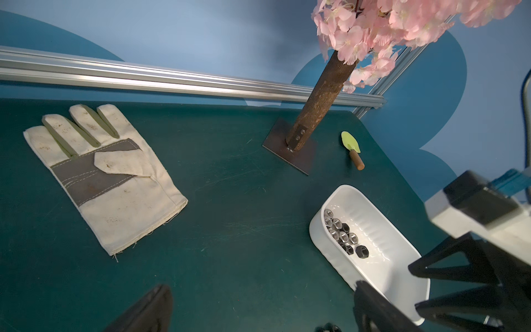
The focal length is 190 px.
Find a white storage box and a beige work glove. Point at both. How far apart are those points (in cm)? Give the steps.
White storage box: at (382, 230), depth: about 42.4 cm
Beige work glove: at (106, 172), depth: about 29.3 cm
Gap across the image: about 53.3 cm
Depth gap = 42.4 - 29.3 = 13.1 cm
Distance = sqrt(gap across the image^2 + depth gap^2) = sqrt(53.3^2 + 13.1^2) = 54.9 cm
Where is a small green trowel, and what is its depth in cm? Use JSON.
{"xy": [352, 147], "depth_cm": 59.5}
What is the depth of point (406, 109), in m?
0.65
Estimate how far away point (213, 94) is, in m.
0.40
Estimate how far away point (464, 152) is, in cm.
55.5
